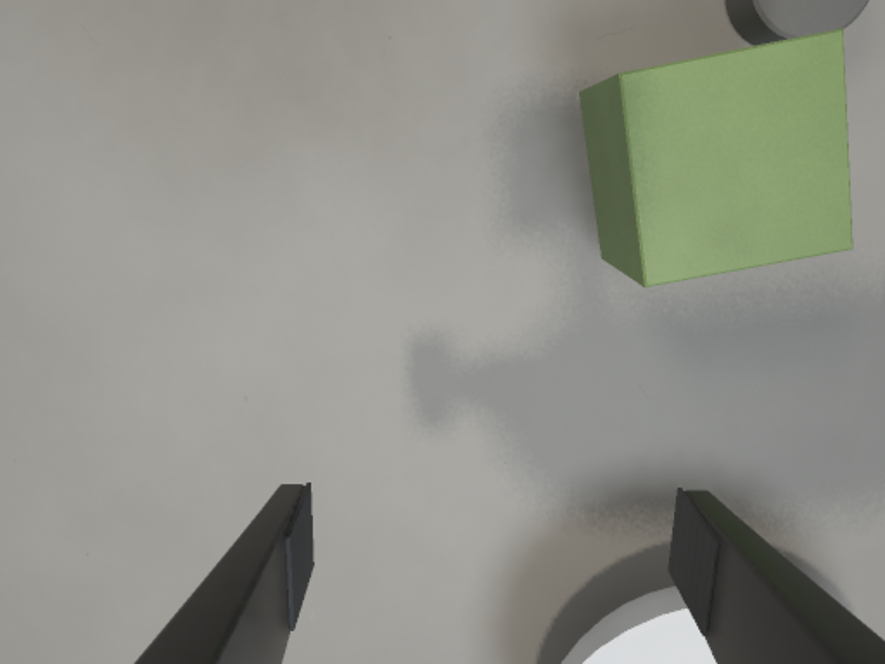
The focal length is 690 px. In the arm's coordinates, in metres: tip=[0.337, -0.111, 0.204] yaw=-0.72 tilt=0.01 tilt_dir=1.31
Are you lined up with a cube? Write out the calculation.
Cube: at (721, 161)
Spot straight below the gripper: (470, 344)
Offset right in the picture: about 0.059 m
Offset up in the picture: about 0.064 m
Picture right, in the arm's axes = (cos(yaw), sin(yaw)) = (cos(-0.72), sin(-0.72)) = (0.752, -0.659)
Picture up, in the arm's axes = (-sin(yaw), cos(yaw)) = (0.659, 0.752)
Move = offset right * picture right + offset up * picture up = 0.059 * (0.752, -0.659) + 0.064 * (0.659, 0.752) = (0.087, 0.009) m
New position = tip + move = (0.337, -0.111) + (0.087, 0.009) = (0.424, -0.102) m
Length of the move = sqrt(0.087^2 + 0.009^2) = 0.087 m
Lined up (within 0.02 m)? 0.087 >= 0.02, so no
